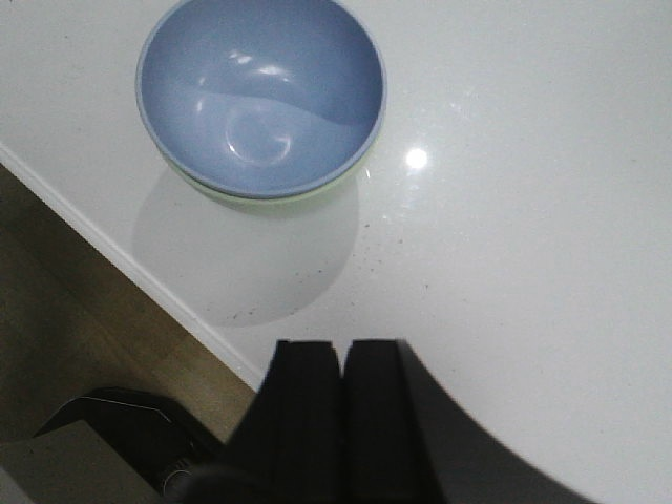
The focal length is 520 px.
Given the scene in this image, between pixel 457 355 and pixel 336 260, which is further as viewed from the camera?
pixel 336 260

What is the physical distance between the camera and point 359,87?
31.4 centimetres

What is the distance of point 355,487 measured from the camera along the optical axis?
0.076m

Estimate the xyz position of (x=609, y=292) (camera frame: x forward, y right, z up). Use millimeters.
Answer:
(317, 168, -32)

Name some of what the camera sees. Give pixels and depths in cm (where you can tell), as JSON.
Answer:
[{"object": "green bowl", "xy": [316, 195]}, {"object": "blue bowl", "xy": [260, 95], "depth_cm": 34.3}]

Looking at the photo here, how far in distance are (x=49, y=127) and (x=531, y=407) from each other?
35.5 centimetres

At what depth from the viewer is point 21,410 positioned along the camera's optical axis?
949mm

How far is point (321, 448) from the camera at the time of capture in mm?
79

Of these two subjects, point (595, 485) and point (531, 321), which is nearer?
point (595, 485)

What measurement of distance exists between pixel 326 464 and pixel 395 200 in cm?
27.4

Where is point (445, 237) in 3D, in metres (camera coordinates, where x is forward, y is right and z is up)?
(0.330, 0.072, 0.001)

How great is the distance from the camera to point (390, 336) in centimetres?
30.4

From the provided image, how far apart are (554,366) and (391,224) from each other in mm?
127

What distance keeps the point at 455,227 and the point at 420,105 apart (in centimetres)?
9.7

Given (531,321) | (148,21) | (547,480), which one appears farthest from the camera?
(148,21)

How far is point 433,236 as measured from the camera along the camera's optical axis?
330mm

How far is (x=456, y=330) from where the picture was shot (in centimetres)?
30.6

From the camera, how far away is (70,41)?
387mm
